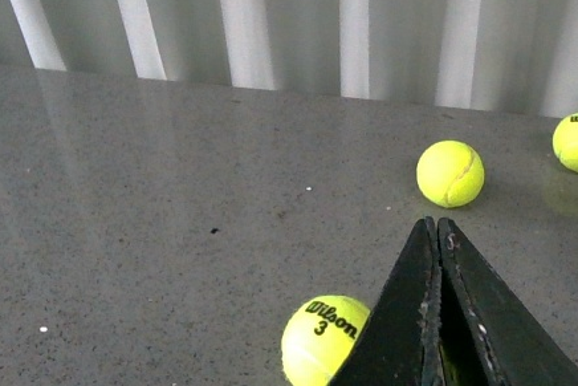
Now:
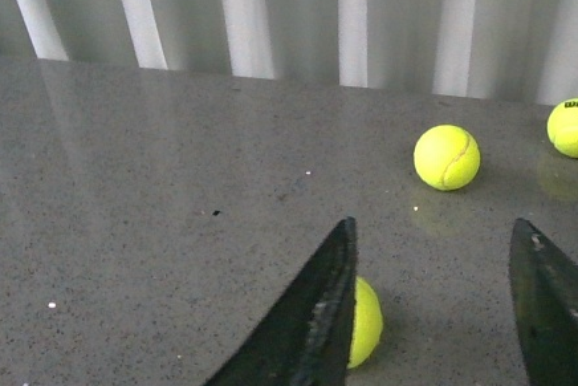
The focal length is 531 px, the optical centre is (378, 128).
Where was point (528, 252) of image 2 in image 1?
on the gripper
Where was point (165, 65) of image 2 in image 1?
[163, 76]
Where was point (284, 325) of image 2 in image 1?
on the gripper
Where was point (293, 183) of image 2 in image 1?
[293, 199]
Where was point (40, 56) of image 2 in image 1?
[37, 66]
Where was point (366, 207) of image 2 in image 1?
[368, 225]
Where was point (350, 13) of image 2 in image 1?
[352, 24]
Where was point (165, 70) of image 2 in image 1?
[163, 81]
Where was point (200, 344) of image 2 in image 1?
[196, 371]
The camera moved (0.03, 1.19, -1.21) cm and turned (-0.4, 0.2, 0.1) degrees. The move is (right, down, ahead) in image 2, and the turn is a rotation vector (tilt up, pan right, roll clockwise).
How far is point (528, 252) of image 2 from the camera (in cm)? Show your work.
In image 1: it moves with the camera, so can't triangulate
Depth by eye ~ 8.7 cm
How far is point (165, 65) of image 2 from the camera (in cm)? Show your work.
In image 1: (163, 76)
Lens distortion: small
Corrected for the turn = (163, 76) rotated by (0.4, -0.2, -0.1) degrees = (161, 73)
Shift in y = 73 - 65 = 8 px, too small to triangulate
Depth by eye ~ 76.2 cm
